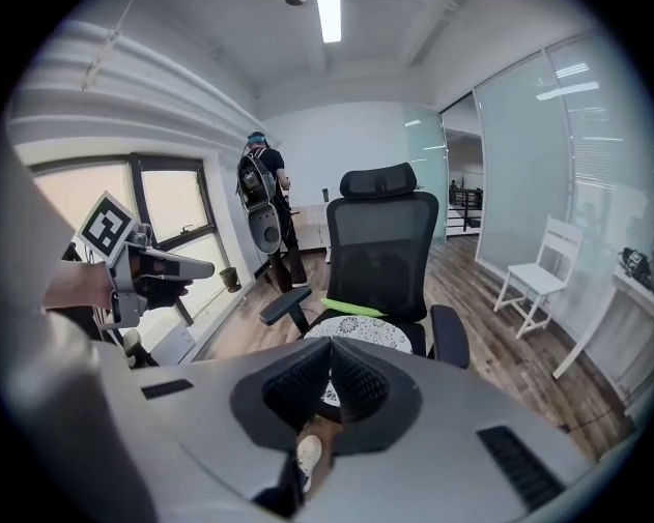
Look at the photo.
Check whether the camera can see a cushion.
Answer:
Yes
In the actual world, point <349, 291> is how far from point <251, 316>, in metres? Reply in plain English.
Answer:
I'd say 1.218 m.
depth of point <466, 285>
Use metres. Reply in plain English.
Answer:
1.291 m from the camera.
